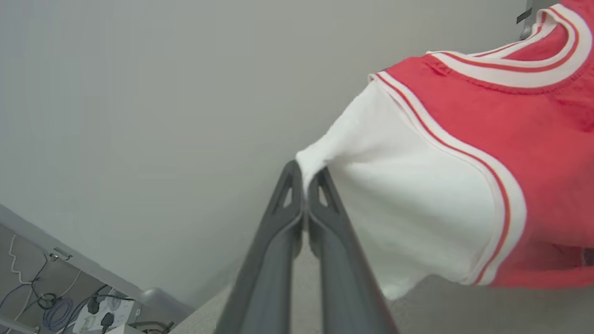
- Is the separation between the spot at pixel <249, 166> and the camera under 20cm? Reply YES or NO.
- NO.
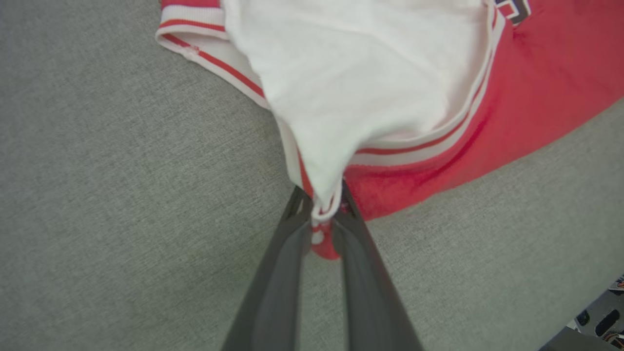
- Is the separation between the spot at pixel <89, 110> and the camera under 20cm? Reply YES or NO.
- YES.
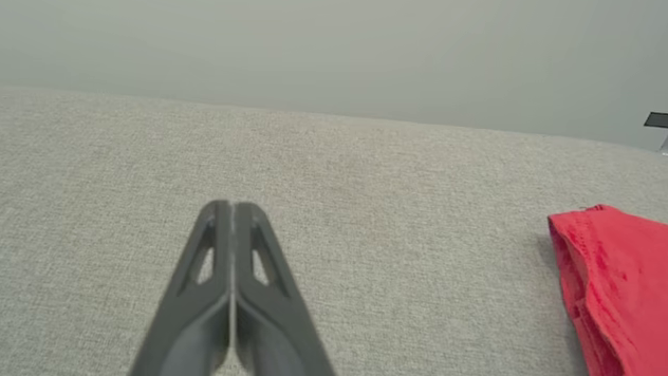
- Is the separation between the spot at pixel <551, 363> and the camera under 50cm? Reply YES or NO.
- YES.
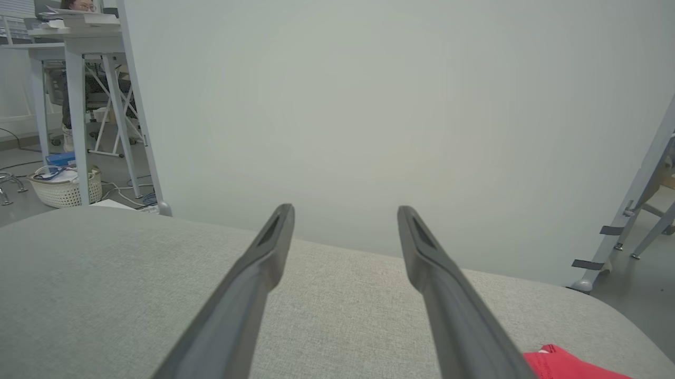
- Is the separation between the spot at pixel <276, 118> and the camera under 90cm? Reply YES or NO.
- YES.
